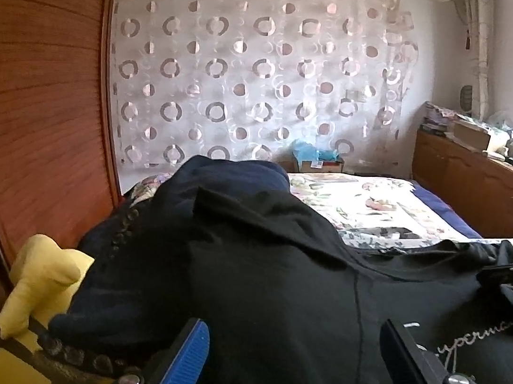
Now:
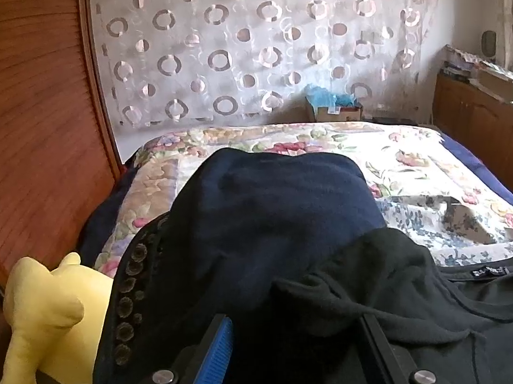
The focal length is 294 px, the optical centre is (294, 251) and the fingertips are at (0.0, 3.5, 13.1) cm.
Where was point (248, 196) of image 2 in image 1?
[203, 176]
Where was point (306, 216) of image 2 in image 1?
[230, 181]
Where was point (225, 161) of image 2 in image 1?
[195, 162]
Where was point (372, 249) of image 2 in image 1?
[265, 194]
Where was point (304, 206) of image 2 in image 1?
[232, 178]
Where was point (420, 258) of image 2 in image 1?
[306, 211]
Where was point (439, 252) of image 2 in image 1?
[355, 242]
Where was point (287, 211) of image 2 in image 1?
[221, 180]
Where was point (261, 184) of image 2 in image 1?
[212, 171]
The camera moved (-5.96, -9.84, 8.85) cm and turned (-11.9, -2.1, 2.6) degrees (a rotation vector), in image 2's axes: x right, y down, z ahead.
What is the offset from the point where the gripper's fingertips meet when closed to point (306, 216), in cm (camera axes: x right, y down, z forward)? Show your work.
In image 1: (230, 181)
Lens distortion: small
Corrected for the turn = (230, 181) rotated by (11.9, 2.1, -2.6) degrees = (232, 116)
Shift in y = 116 - 216 = -100 px
Pixels from centre = 116 - 251 = -135 px
Depth = (focal length · move down - pixels from centre · move ahead) / shift = (294 · (-9.84) - (-135) · 8.85) / (-100) = (-2892.96 - (-1194.75)) / (-100) = -1698.21 / (-100) = 17.0 cm
Right of the camera = (x - centre x) · depth / focal length = (306 - 294) · 17.0 / 294 = 0.7 cm
Down from the camera = (y - centre y) · depth / focal length = (216 - 251) · 17.0 / 294 = -2.0 cm
From the fingertips = (right, down, depth) - fingertips = (0.7, -2.0, 17.0) - (0.0, 3.5, 13.1) = (0.7, -5.5, 3.9) cm
Would closing now pinch that exact spot? no
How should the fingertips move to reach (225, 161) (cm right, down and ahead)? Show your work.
In image 1: (195, 162)
Lens distortion: too large to triangulate
Depth by eye ≈ 21.6 cm
Right of the camera ≈ -5.4 cm
Down from the camera ≈ -7.0 cm
From the fingertips = (right, down, depth) - fingertips = (-5.4, -7.0, 21.6) - (0.0, 3.5, 13.1) = (-5.4, -10.5, 8.5) cm
Would closing now pinch that exact spot? no
